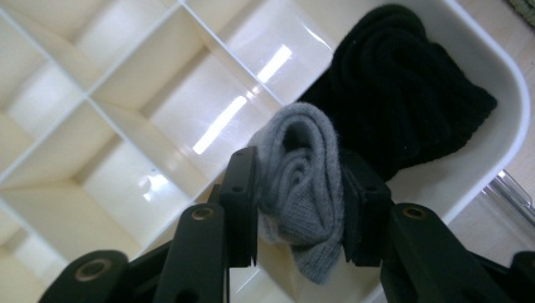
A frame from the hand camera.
How wide does the hand have to open to take the cloth located at column 405, row 107, in centimetres?
6.2

The cloth located at column 405, row 107 vs the white divided organiser located at column 148, row 82, which is nearer the lens?
cloth

